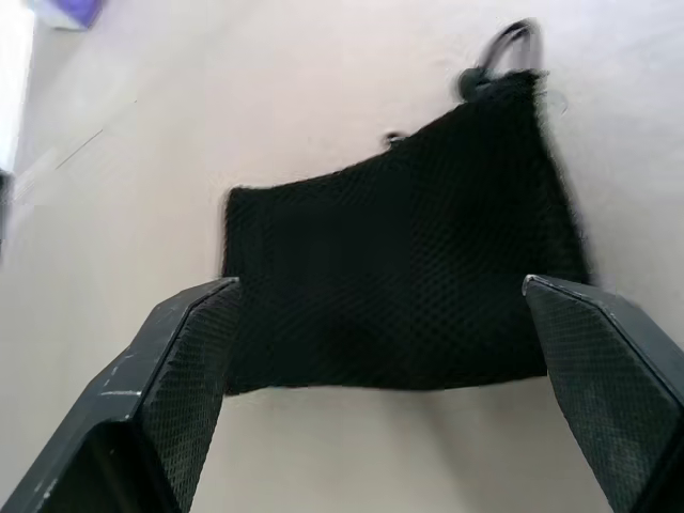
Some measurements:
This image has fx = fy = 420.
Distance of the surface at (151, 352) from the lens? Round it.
Somewhere near 7 cm.

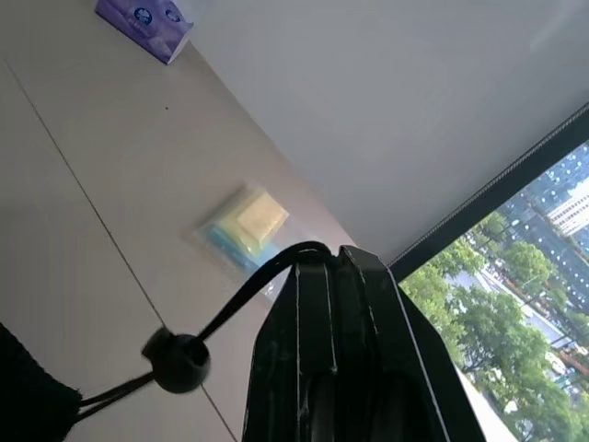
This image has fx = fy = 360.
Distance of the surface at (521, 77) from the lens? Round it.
Somewhere near 82 cm.

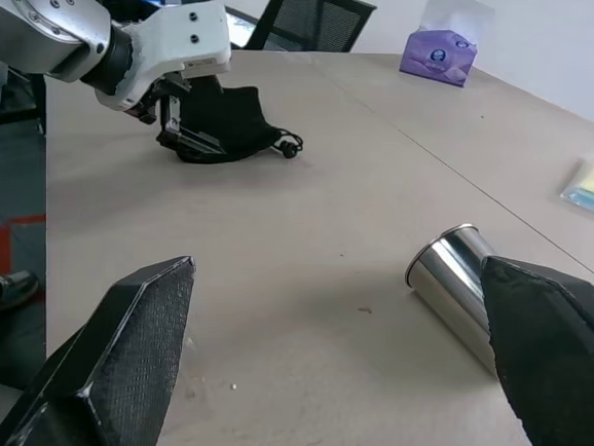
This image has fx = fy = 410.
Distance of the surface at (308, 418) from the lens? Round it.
Somewhere near 20 cm.

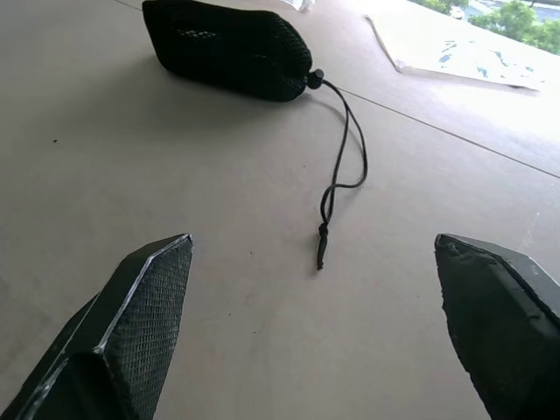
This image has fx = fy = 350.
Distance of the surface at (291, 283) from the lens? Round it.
Somewhere near 18 cm.

